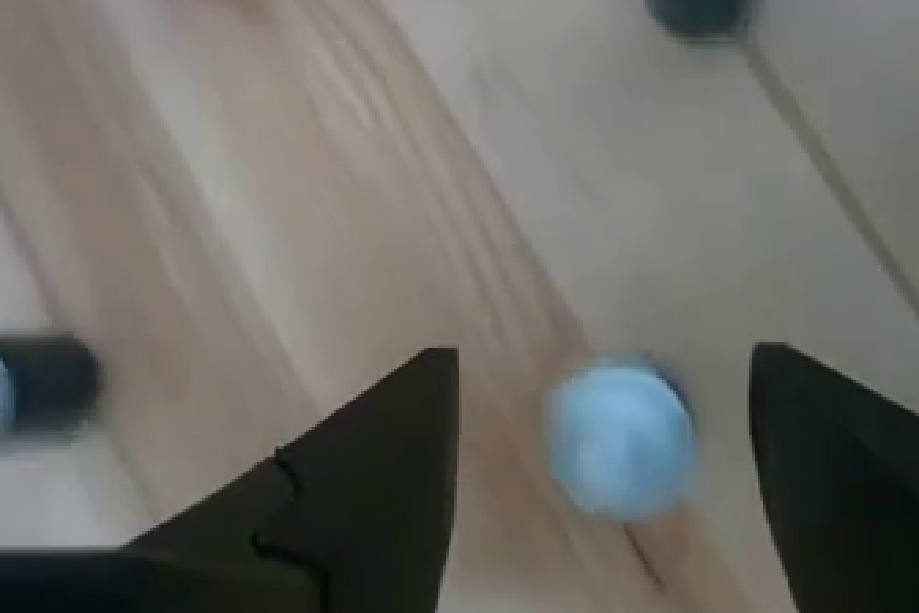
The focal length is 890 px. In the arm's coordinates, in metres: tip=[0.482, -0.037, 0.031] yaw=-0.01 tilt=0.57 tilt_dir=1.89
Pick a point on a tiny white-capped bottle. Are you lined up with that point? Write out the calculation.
Tiny white-capped bottle: pixel (614, 436)
Going straight down, the gripper lands at: (614, 390)
Gap right in the image ≈ 0.001 m
Gap up in the image ≈ -0.005 m
Image right, in the arm's axes = (cos(yaw), sin(yaw)) = (cos(-0.01), sin(-0.01)) = (1.000, -0.010)
Image up, in the arm's axes = (-sin(yaw), cos(yaw)) = (0.010, 1.000)
Move = gap right × image right + gap up × image up = 0.001 × (1.000, -0.010) + (-0.005) × (0.010, 1.000) = (0.001, -0.005) m
New position = tip + move = (0.482, -0.037) + (0.001, -0.005) = (0.483, -0.042) m
Length of the move = √(0.001² + (-0.005)²) = 0.005 m
Lined up (within 0.02 m)? 0.005 < 0.02, so yes
